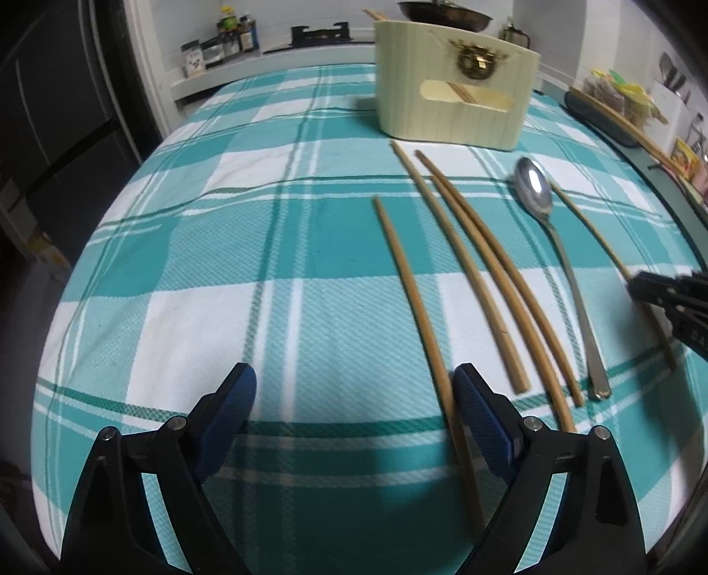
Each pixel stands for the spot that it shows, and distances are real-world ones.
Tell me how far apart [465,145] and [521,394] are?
0.241 metres

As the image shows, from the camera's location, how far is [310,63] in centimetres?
47.0

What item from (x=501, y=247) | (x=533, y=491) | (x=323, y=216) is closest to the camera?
(x=533, y=491)

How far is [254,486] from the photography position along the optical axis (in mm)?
88

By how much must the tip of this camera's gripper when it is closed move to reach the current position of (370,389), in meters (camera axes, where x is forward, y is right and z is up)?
(-0.018, 0.008, -0.007)

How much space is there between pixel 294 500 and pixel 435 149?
28.1cm

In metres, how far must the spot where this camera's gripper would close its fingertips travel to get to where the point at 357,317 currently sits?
0.023

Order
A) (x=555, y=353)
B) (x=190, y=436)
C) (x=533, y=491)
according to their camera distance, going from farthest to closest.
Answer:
(x=555, y=353) → (x=190, y=436) → (x=533, y=491)

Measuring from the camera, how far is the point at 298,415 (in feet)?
0.350

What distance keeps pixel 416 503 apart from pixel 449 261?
0.413ft

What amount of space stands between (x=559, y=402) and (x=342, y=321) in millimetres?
118

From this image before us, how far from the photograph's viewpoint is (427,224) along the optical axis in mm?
167

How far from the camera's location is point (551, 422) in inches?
3.73

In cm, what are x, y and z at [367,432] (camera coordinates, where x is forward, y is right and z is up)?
(10.2, 0.6, -5.7)

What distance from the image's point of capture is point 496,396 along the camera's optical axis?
82 millimetres

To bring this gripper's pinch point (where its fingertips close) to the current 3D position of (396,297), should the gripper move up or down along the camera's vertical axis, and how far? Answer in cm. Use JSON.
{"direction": "up", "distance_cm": 3.3}

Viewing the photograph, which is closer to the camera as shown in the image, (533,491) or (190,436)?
(533,491)

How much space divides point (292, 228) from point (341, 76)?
462 mm

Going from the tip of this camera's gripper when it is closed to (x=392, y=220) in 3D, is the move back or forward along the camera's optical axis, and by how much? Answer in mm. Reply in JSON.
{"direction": "forward", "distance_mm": 39}

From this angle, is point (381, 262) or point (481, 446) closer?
point (481, 446)

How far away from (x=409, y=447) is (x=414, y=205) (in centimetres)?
14.9

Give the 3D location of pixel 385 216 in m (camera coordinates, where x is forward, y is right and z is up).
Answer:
(0.170, 0.021, 0.049)

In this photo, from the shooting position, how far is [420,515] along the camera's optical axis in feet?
0.262

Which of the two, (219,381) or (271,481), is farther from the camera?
(219,381)

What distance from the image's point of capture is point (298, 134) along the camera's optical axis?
251 mm

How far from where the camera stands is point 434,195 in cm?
18.4

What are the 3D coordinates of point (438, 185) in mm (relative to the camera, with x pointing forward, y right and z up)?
(187, 65, 80)
